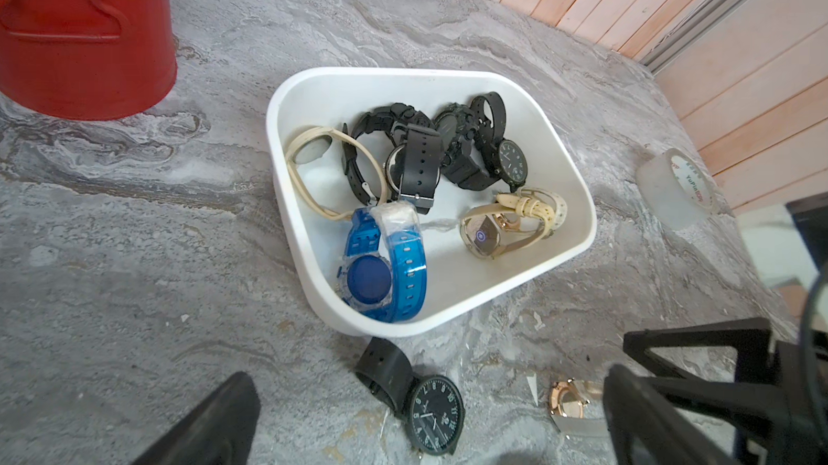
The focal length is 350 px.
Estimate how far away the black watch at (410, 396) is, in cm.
20.3
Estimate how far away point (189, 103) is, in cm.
24.2
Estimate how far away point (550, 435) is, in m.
0.254
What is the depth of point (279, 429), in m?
0.184
